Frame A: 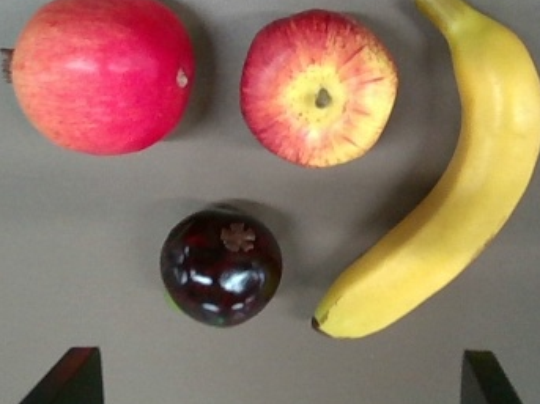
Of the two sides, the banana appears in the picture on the right.
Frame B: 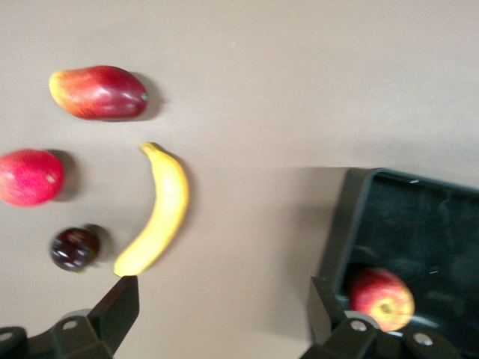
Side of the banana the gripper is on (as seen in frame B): right
